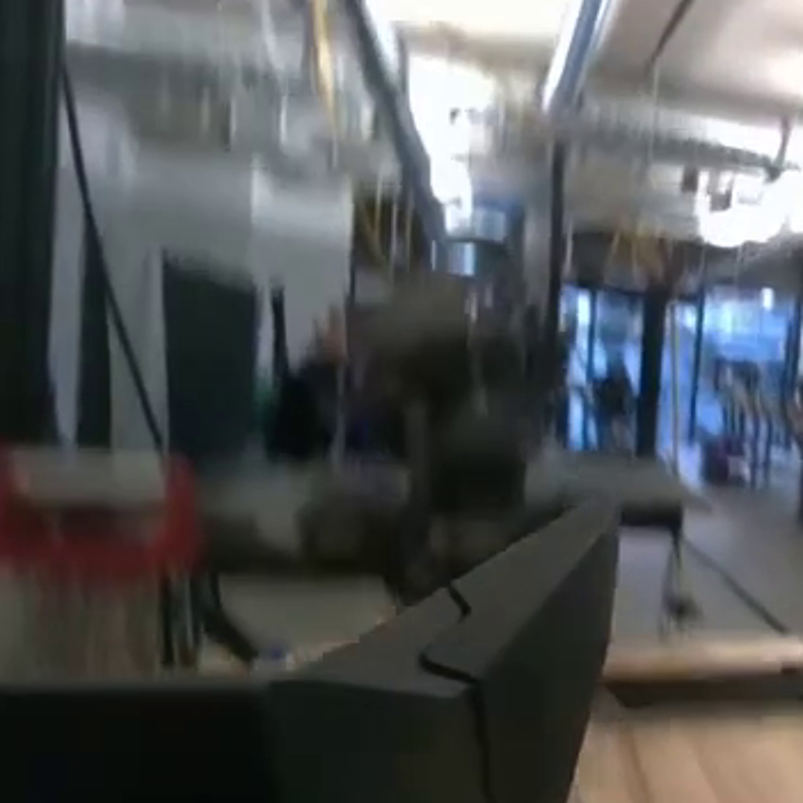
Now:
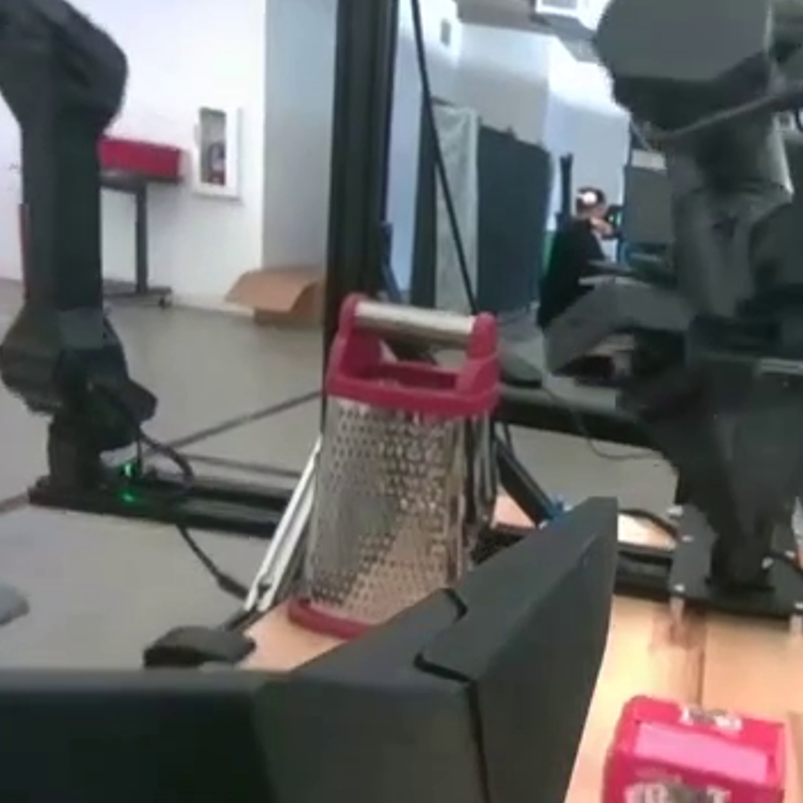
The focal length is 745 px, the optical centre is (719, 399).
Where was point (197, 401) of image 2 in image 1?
out of view
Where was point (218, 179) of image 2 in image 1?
out of view
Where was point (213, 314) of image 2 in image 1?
out of view
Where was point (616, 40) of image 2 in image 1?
moved
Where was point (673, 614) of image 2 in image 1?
hidden
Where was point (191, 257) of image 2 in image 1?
out of view
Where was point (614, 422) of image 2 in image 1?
[343, 558]
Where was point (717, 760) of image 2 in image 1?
out of view
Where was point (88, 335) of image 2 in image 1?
out of view
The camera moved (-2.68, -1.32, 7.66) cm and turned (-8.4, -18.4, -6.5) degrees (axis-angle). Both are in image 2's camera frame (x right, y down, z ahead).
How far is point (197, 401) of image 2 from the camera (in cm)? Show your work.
In image 1: out of view, so can't triangulate
Depth ≈ 362.9 cm
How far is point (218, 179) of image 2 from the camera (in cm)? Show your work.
In image 1: out of view, so can't triangulate
Depth ≈ 501.1 cm
